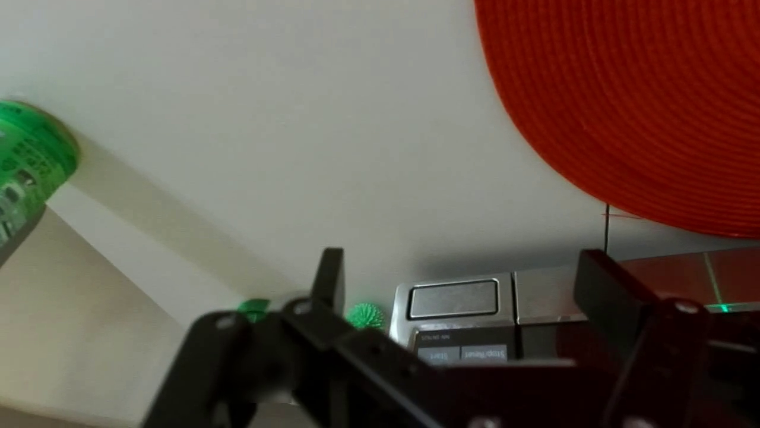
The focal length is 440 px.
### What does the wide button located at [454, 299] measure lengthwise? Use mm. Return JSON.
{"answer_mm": 63}

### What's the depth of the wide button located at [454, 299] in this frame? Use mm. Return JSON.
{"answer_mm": 306}

